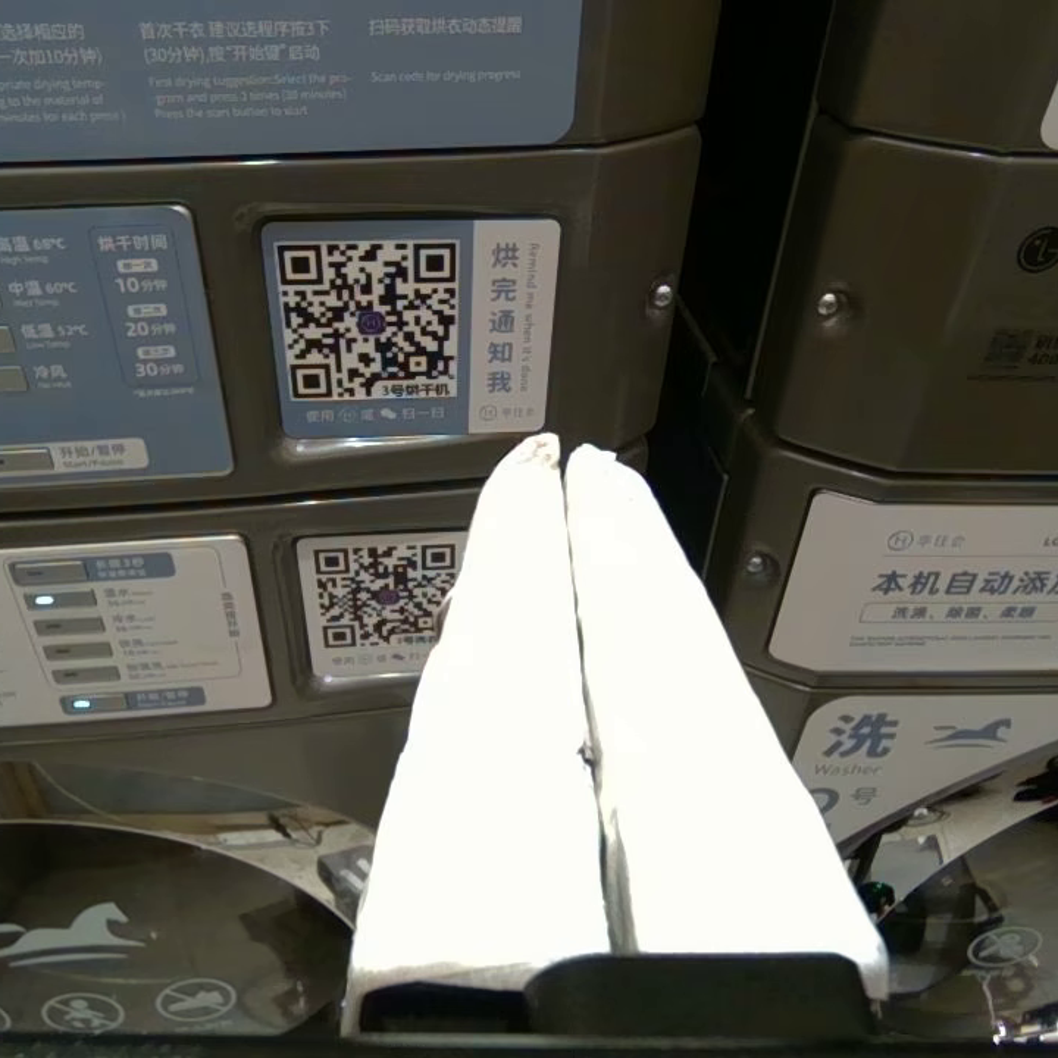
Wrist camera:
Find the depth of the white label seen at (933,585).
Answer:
44.3 centimetres
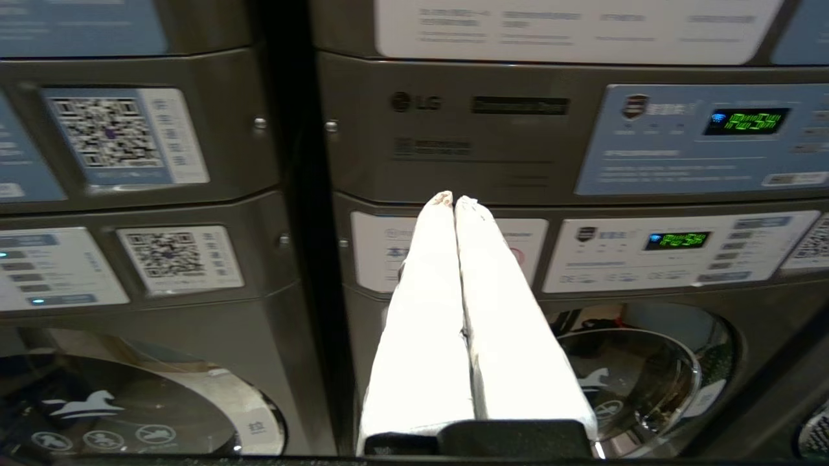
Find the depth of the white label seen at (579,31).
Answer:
30.5 centimetres
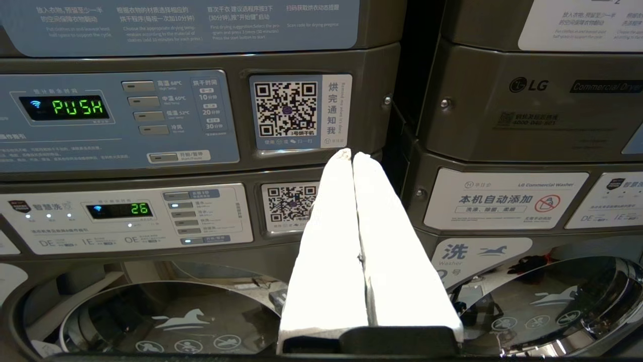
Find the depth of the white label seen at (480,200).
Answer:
44.1 centimetres
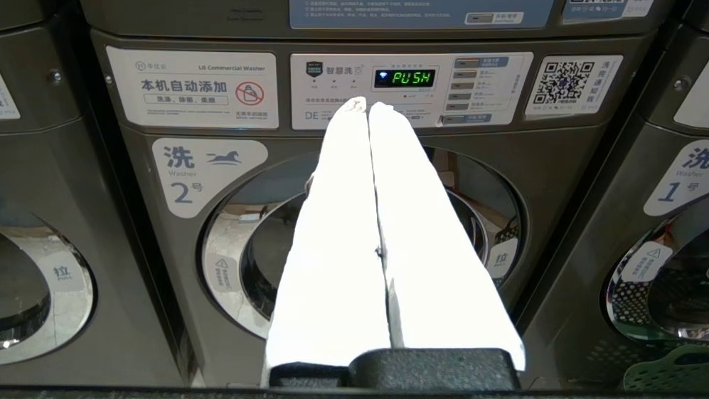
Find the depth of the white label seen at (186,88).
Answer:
54.2 centimetres
